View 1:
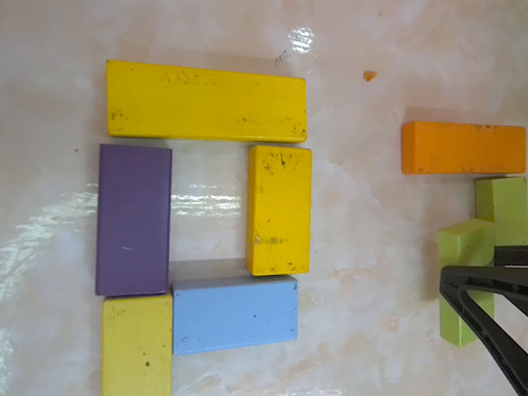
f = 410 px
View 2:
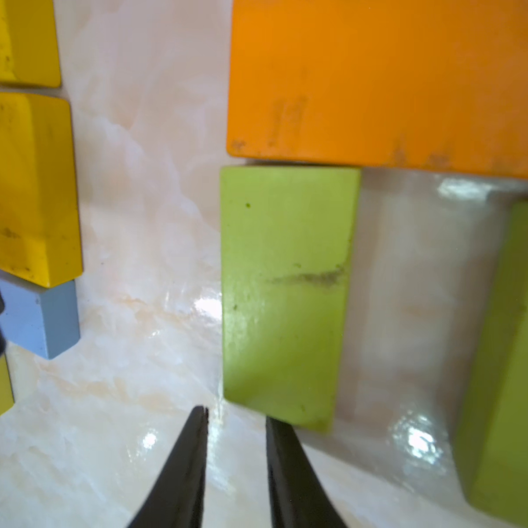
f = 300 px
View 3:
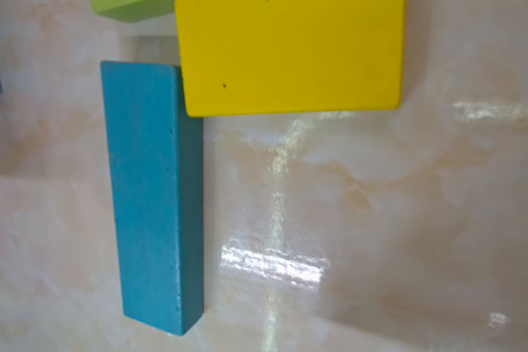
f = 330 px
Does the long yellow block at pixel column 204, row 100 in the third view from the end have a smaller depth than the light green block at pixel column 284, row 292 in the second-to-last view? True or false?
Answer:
False
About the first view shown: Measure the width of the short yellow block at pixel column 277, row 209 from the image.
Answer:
32mm
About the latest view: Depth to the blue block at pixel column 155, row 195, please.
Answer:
112mm
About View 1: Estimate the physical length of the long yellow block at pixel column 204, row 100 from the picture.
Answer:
89mm
